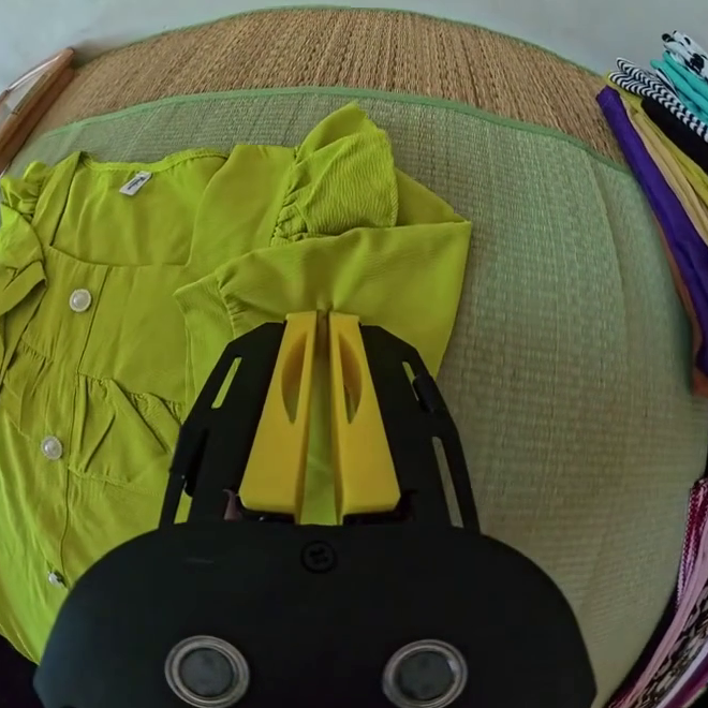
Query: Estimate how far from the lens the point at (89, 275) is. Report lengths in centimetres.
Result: The point at (89, 275) lies at roughly 19.4 centimetres from the camera.
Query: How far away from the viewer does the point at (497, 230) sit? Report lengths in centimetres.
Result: Looking through the camera, the point at (497, 230) is about 21.0 centimetres away.
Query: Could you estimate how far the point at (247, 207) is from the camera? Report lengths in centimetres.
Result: The distance between the lens and the point at (247, 207) is 18.7 centimetres.
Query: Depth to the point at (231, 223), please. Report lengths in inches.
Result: The point at (231, 223) is at a depth of 7.3 inches.
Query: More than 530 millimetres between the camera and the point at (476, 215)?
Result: no
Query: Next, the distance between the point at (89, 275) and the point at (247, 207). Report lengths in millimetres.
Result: In the real scene, the point at (89, 275) and the point at (247, 207) are separated by 164 millimetres, point to point.
